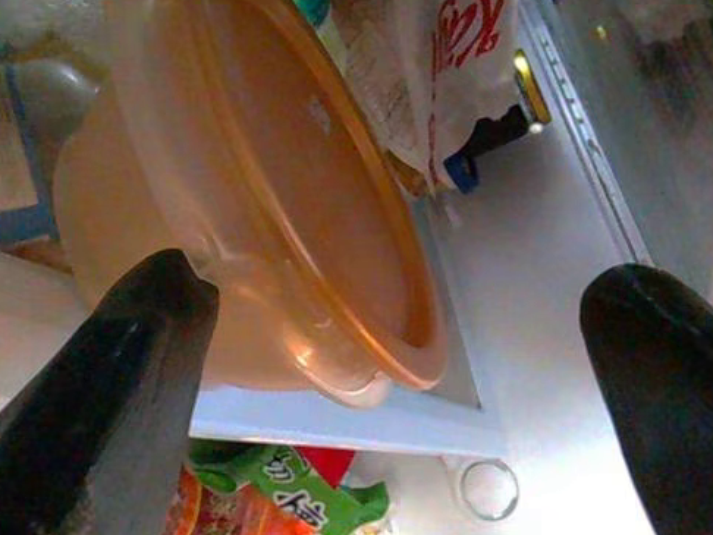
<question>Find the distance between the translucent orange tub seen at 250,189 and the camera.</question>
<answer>4.0 in</answer>
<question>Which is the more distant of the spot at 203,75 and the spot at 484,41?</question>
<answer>The spot at 484,41</answer>
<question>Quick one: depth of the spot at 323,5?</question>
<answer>9.4 in</answer>
